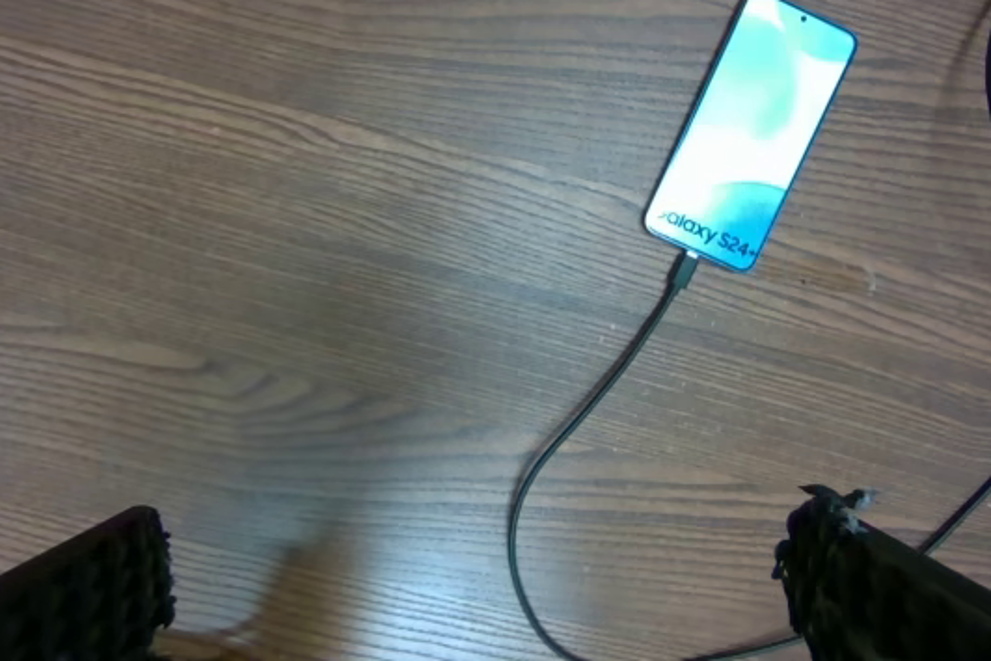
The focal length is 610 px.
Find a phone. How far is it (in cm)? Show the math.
Pixel: (787, 54)
Edges: (696, 106), (804, 156)
Size in pixels = √((804 − 696)² + (156 − 106)²) = 119 px
Real size ≈ 7.4 cm
Distance = focal length × real size ÷ size in pixels = 610 × 7.4 ÷ 119 = 37.9 cm
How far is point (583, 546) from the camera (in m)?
0.40
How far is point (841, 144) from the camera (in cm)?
37.7
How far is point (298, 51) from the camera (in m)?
0.36
